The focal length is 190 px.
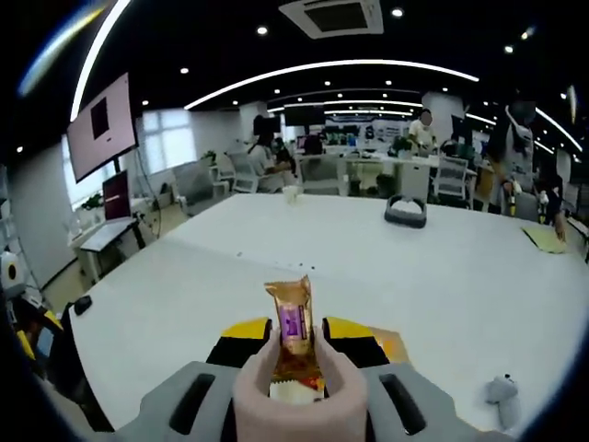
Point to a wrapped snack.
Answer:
(294, 324)

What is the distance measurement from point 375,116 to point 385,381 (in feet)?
20.409

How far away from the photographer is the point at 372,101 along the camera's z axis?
4.713 meters

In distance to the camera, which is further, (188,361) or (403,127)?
(403,127)

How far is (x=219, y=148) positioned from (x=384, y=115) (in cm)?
509.9

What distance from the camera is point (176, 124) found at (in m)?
4.011

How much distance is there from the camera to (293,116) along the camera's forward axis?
101.83 inches

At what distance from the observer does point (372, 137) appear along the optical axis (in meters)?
5.051

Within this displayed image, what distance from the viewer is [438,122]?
3480 millimetres

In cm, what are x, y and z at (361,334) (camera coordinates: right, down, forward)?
(3.0, 5.1, 8.0)

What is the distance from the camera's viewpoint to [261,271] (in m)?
0.491

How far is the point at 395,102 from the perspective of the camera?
174.52 inches

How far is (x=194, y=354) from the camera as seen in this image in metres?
0.269

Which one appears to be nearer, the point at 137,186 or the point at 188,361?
the point at 188,361

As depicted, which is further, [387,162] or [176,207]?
[176,207]

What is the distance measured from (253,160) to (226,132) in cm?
453.6

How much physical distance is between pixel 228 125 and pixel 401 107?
5.491 meters

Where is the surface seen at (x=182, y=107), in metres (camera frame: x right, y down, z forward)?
(-3.200, -3.377, 3.987)
